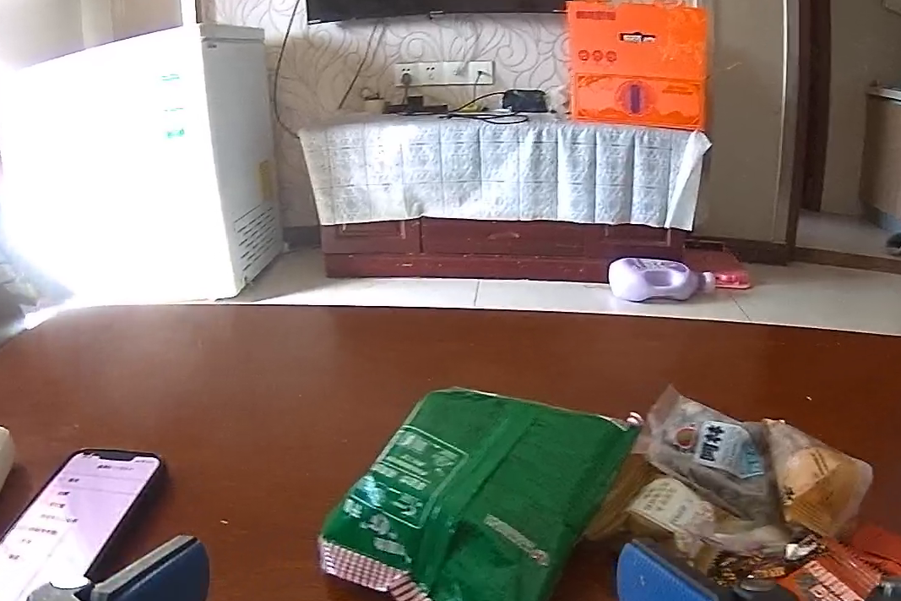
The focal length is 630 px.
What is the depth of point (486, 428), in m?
0.285
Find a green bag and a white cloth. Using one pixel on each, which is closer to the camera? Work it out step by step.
Green bag: pixel (465, 521), depth ≈ 25.2 cm
White cloth: pixel (371, 166), depth ≈ 188.2 cm
Depths: 25.2 < 188.2
Answer: green bag
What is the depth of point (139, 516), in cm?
33.4
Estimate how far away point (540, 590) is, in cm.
24.0
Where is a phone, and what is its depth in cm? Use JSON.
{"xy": [85, 505], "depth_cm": 32.4}
